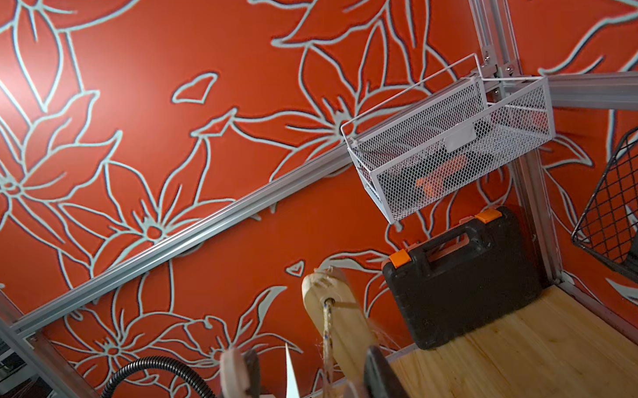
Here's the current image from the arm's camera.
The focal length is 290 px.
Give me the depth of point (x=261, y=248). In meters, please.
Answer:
Estimated at 0.587 meters.
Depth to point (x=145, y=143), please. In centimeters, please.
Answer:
Point (x=145, y=143) sits about 50.6 centimeters away.
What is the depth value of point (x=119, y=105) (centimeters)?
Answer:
48.3 centimeters.
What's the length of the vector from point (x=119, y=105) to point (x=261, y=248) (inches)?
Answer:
Roughly 13.3 inches in a straight line.
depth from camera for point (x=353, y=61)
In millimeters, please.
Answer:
I'd say 498 millimeters.
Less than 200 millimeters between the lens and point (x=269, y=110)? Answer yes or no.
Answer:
No
